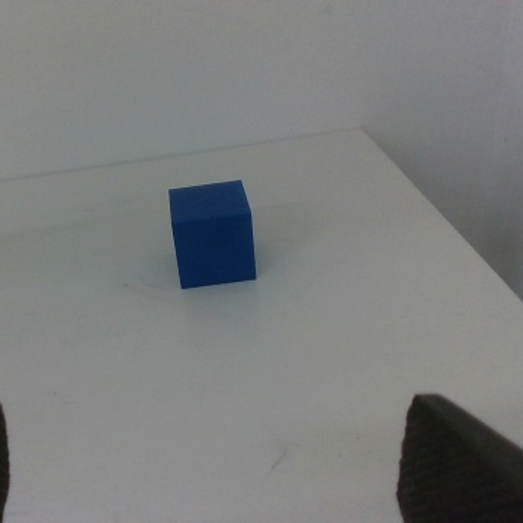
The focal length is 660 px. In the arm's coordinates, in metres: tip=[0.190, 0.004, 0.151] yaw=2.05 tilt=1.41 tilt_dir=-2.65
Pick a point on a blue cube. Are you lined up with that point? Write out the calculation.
Blue cube: at (212, 234)
Spot straight below the gripper: below the picture
Error right in the picture ~ 0.008 m
Error up in the picture ~ 0.281 m
Picture right, in the arm's axes = (cos(yaw), sin(yaw)) = (cos(2.05), sin(2.05)) = (-0.461, 0.887)
Picture up, in the arm's axes = (-sin(yaw), cos(yaw)) = (-0.887, -0.461)
Move = error right * picture right + error up * picture up = 0.008 * (-0.461, 0.887) + 0.281 * (-0.887, -0.461) = (-0.253, -0.122) m
New position = tip + move = (0.190, 0.004) + (-0.253, -0.122) = (-0.063, -0.118) m
Distance to move = sqrt((-0.253)**2 + (-0.122)**2) = 0.281 m
Lined up (within 0.02 m)? 0.281 >= 0.02, so no
